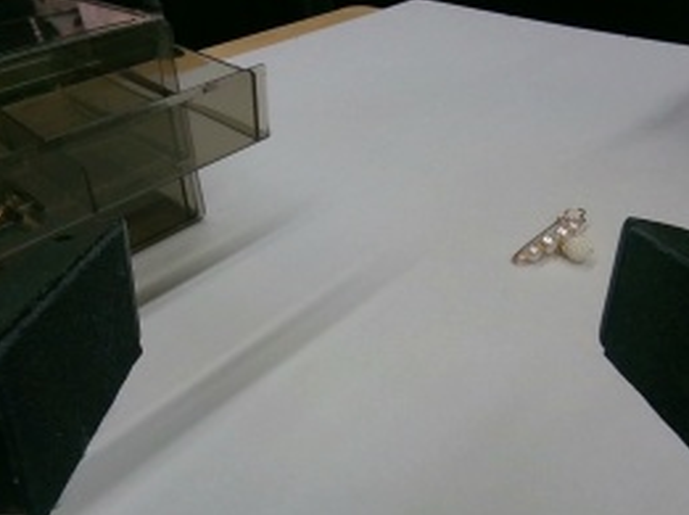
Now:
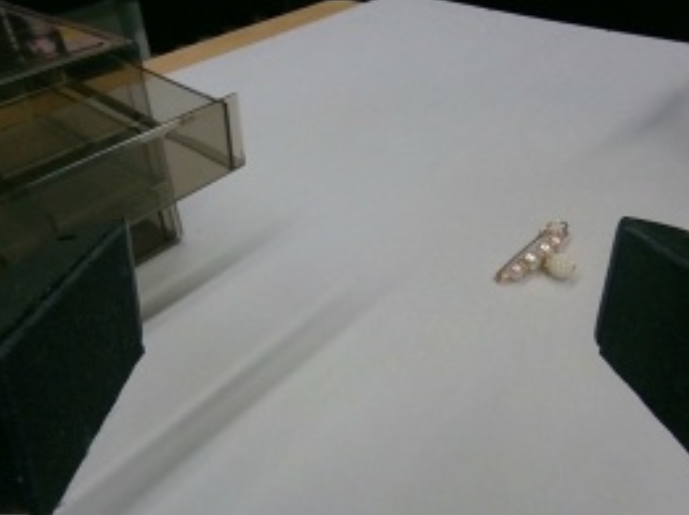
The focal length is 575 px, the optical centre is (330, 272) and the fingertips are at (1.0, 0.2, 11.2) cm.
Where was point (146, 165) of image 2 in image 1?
[172, 140]
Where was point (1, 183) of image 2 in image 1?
[34, 139]
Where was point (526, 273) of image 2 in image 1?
[543, 255]
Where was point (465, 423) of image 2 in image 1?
[481, 395]
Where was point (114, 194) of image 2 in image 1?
[139, 168]
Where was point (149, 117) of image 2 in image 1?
[177, 92]
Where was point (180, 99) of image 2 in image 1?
[207, 68]
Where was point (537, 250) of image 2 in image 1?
[554, 234]
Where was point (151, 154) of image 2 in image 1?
[177, 126]
